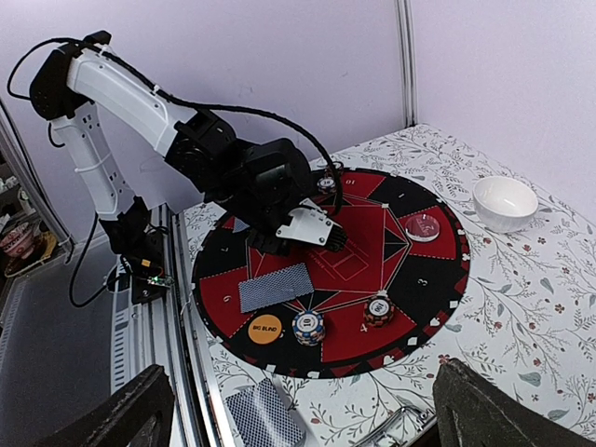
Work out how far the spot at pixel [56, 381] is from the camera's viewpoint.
392 millimeters
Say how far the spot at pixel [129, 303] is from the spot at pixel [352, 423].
432 millimeters
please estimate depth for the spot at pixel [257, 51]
646 millimeters
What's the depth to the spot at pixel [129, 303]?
513 millimeters
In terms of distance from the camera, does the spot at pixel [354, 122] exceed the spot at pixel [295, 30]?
yes
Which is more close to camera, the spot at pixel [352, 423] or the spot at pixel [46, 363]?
the spot at pixel [352, 423]
